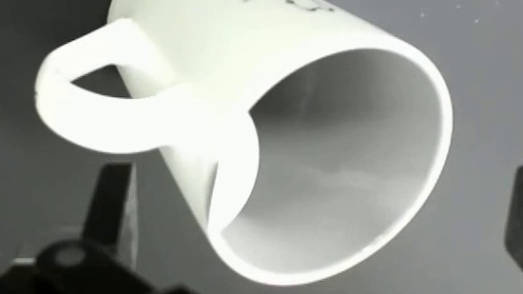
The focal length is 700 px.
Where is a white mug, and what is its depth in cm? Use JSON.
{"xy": [291, 109], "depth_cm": 28.9}
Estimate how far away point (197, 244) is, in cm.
37.7
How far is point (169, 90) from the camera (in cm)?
20.7
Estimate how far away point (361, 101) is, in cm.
24.7
